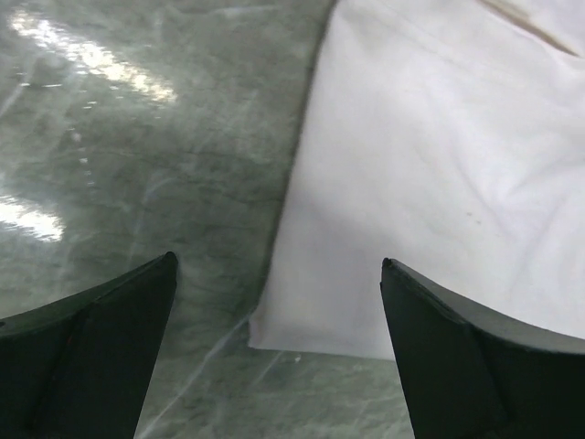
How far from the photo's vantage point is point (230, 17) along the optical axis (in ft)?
0.459

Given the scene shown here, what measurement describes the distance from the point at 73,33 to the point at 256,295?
126 millimetres

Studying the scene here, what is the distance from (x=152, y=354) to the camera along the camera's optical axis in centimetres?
12.6

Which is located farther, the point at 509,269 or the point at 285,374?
the point at 509,269

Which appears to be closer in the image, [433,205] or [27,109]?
[27,109]

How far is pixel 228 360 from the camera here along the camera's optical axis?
173 mm

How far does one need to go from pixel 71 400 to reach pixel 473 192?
20.8 centimetres

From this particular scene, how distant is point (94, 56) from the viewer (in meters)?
0.127

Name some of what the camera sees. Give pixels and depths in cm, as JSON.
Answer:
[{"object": "white t-shirt", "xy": [439, 165], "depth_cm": 19.3}]

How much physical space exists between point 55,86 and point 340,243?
13.5 centimetres

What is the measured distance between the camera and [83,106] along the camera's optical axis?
129 millimetres

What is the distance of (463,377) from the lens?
3.04 inches

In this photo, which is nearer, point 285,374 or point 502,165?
point 285,374

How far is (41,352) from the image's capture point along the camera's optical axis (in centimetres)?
7.0

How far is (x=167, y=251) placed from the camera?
0.151 meters

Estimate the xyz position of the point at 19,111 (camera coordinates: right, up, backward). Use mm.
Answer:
(-94, 38, -123)

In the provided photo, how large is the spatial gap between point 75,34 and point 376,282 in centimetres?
17.2

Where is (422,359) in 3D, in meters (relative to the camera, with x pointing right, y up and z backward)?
(0.037, -0.039, -0.101)
